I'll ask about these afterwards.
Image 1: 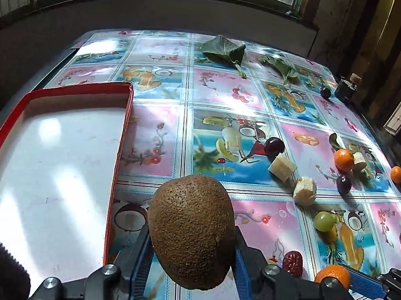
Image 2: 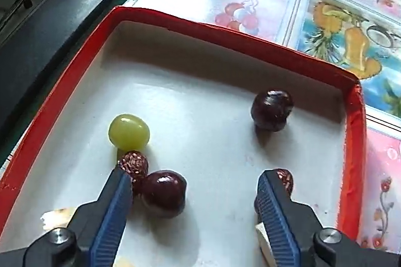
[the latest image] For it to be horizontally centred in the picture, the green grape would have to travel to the right.
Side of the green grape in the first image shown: right.
